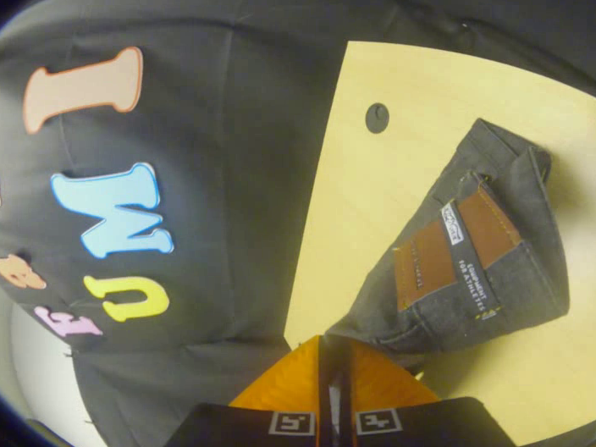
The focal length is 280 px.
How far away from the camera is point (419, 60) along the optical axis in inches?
12.72

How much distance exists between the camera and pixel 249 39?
481mm

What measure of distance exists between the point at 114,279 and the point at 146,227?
314mm

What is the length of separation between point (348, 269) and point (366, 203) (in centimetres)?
19.9

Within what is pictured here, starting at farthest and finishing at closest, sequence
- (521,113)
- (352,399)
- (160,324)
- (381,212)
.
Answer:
(160,324) → (381,212) → (521,113) → (352,399)

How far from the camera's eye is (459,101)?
0.283m

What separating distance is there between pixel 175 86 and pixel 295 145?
13.79 inches

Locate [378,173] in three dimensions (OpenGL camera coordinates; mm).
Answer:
(144, 104, -471)

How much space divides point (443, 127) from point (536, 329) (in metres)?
0.332

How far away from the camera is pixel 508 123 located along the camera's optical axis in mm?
228

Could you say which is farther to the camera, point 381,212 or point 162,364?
point 162,364

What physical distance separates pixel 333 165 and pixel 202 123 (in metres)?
0.333

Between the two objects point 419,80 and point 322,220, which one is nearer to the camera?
point 419,80

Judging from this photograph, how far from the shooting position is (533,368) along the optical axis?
199 millimetres

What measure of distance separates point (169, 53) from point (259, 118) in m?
0.298

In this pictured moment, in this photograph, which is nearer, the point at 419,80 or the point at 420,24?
the point at 419,80

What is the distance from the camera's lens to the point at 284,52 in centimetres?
52.0

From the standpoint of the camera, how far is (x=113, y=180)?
56.2 centimetres

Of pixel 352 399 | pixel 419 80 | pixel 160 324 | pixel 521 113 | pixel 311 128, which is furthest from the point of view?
pixel 160 324

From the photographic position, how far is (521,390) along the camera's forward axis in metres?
0.206

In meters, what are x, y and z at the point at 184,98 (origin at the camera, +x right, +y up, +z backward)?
(-0.267, 0.318, -0.523)

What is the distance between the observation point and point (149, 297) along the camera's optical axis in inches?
34.49

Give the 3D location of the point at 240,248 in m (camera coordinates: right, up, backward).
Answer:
(-0.183, -0.090, -0.853)
